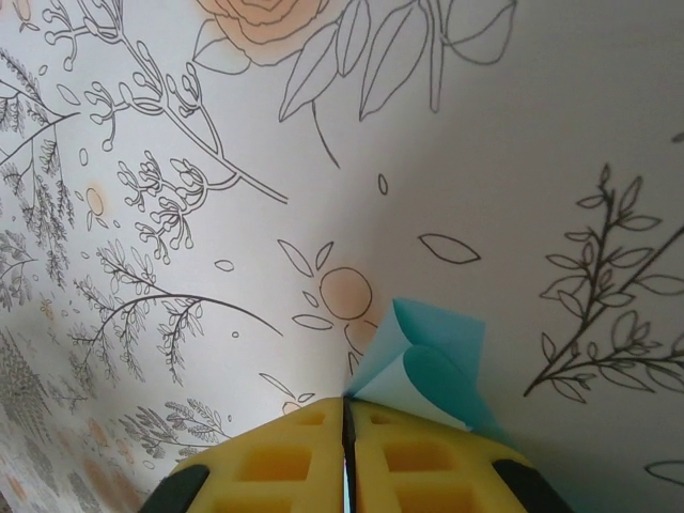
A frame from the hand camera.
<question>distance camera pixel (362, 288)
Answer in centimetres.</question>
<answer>Around 7.9 cm</answer>
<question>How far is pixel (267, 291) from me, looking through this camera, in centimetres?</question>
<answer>Around 9.6 cm</answer>
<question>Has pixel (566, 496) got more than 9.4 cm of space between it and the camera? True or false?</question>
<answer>False</answer>
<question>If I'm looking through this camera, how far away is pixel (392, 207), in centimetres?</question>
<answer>Around 7.0 cm</answer>
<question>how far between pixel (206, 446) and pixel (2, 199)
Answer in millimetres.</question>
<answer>Around 137 mm</answer>
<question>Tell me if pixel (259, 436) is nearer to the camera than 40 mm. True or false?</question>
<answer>False</answer>
